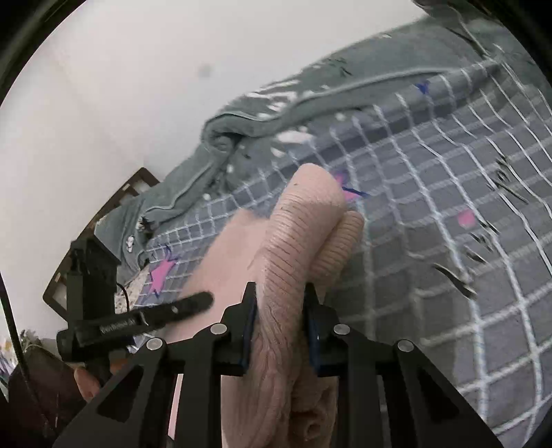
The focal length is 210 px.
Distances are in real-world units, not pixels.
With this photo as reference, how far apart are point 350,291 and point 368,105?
29.5 cm

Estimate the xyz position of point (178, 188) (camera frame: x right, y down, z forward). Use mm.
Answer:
(-309, -141, 580)

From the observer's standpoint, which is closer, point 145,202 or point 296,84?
point 296,84

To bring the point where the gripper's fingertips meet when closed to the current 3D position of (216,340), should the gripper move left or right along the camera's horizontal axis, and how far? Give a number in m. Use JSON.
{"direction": "left", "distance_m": 0.025}

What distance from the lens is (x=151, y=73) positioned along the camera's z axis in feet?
2.08

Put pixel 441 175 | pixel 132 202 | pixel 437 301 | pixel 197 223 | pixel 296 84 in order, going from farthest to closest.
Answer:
pixel 132 202
pixel 197 223
pixel 296 84
pixel 441 175
pixel 437 301

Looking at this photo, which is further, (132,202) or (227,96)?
(132,202)

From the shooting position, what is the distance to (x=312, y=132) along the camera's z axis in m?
0.36

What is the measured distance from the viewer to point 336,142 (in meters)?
0.32

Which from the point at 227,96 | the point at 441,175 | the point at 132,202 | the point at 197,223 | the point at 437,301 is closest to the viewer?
the point at 437,301

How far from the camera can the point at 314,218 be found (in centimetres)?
12.9

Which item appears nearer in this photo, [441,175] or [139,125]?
[441,175]

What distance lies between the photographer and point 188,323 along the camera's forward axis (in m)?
0.17

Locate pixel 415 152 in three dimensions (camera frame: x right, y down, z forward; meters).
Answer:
(0.189, -0.116, 0.238)

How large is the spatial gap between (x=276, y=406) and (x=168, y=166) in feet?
4.17

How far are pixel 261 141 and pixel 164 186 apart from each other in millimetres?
460

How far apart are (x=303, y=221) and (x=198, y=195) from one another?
48.0 centimetres

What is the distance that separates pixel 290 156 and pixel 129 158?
1.24 m

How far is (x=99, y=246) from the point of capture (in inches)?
6.90

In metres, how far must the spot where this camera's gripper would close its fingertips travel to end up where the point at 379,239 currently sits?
0.12

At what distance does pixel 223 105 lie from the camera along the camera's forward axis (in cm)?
74.4

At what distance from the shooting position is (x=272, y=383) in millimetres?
79

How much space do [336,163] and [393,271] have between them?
0.774 ft

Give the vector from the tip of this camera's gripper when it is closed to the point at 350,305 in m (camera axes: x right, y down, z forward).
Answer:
(0.059, 0.024, 0.040)

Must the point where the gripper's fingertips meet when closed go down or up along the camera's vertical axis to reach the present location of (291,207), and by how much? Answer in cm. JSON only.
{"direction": "up", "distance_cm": 5.3}

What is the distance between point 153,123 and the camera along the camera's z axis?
84.9 cm

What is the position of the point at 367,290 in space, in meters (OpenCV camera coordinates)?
(0.075, 0.048, 0.169)
